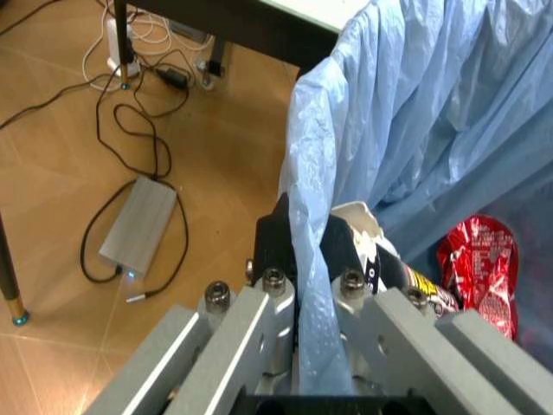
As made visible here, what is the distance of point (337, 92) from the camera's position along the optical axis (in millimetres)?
125

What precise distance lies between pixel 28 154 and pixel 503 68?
3.873 ft

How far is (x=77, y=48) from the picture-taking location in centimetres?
115.2

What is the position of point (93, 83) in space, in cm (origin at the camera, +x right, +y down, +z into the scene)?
(-72.7, -36.8, 109.5)

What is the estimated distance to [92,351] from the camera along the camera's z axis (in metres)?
0.705

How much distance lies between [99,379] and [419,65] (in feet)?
2.719

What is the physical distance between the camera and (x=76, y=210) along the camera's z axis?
0.855 meters

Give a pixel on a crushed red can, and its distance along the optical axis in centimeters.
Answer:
(479, 260), 19.1 centimeters

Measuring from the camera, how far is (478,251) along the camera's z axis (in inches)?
7.57

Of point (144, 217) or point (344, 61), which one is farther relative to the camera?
point (144, 217)

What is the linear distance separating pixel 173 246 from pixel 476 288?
84.8 cm

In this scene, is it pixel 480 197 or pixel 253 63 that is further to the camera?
pixel 253 63

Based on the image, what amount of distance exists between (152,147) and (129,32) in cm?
47.9

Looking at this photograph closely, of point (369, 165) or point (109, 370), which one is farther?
point (109, 370)

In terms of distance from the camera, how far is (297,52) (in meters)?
0.274

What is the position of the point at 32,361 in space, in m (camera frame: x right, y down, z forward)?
(-0.587, 0.278, 0.661)

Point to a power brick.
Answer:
[138,225]

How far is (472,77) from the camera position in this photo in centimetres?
16.8

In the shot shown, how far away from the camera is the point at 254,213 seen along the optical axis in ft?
3.429
